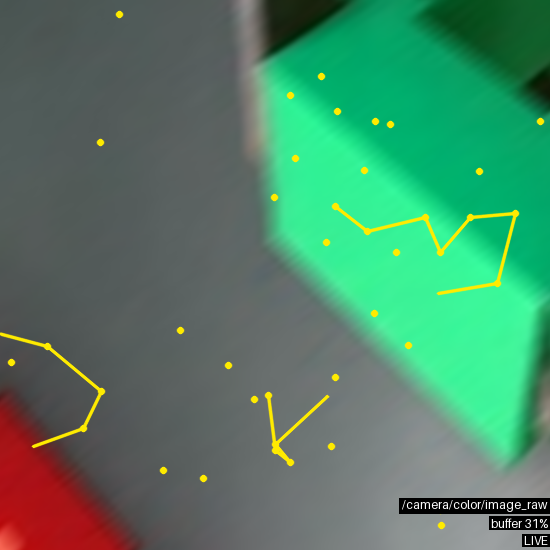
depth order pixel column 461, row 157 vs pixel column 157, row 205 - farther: pixel column 157, row 205
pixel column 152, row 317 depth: 30.3 centimeters
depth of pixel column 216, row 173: 30.0 centimeters
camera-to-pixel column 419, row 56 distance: 16.0 centimeters
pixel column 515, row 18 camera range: 19.0 centimeters
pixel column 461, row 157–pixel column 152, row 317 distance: 17.9 centimeters
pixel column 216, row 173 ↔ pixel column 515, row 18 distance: 13.3 centimeters
